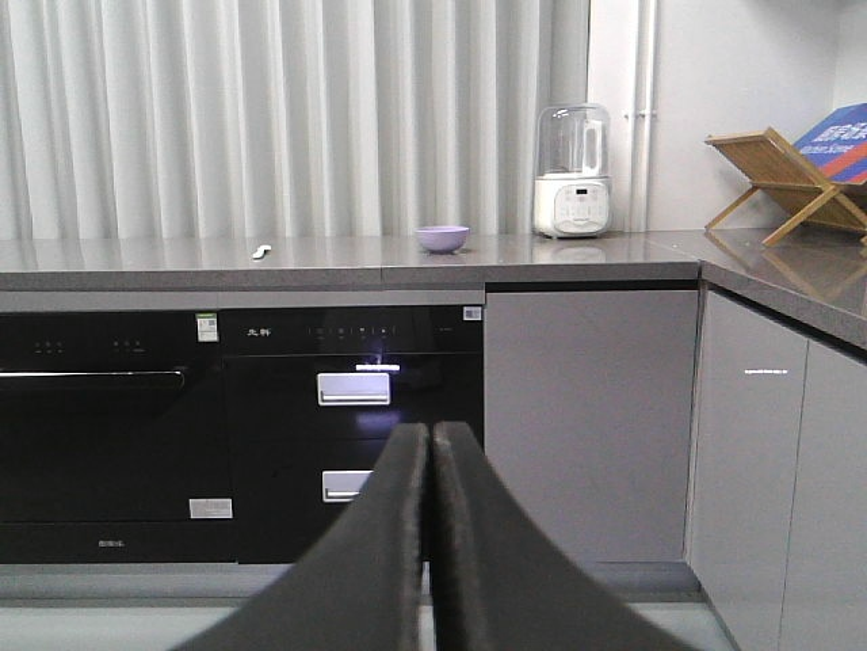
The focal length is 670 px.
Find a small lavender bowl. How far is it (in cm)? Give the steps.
Pixel: (443, 238)
Edge pixels: (417, 240), (466, 240)
Apparent span = 466 − 417 = 49 px
Real span ≈ 11.7 cm
Distance from the camera = focal length × real span / apparent span = 670 × 11.7 / 49 = 160.0 cm
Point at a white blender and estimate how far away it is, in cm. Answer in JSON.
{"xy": [569, 168], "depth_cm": 190.1}
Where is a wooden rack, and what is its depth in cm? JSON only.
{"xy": [793, 183], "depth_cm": 170.7}
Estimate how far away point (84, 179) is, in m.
2.084
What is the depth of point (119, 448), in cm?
154.9
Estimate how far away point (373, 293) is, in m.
1.471
